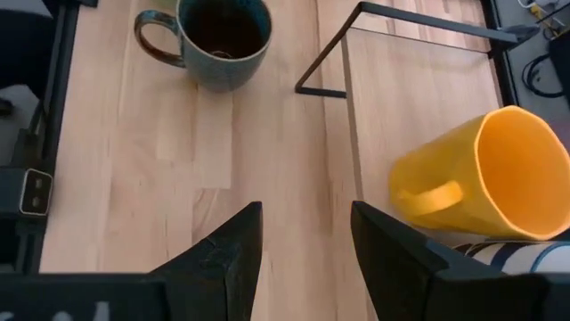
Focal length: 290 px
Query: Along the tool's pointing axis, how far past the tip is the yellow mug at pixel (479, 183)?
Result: I'd say 6.4 centimetres.
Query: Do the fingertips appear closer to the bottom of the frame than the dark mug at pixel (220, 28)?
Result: Yes.
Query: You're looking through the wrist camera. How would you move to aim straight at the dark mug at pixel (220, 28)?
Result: 8.8 centimetres to the left and 8.4 centimetres up should do it.
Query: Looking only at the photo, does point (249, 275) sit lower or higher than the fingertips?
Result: Point (249, 275) is lower in the photo.
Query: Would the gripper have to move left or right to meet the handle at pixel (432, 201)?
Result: I'm going with right.
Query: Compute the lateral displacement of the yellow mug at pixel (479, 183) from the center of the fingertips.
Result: It's 10.9 centimetres to the right.
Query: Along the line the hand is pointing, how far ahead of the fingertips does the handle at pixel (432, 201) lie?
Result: Close to 6.8 centimetres.
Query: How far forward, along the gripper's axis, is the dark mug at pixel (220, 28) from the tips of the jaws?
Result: Roughly 29.5 centimetres.
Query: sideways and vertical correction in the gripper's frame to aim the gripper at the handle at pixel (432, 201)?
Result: The in-plane displacement from the gripper axis to the handle at pixel (432, 201) amounts to 8.4 centimetres to the right and 3.2 centimetres down.
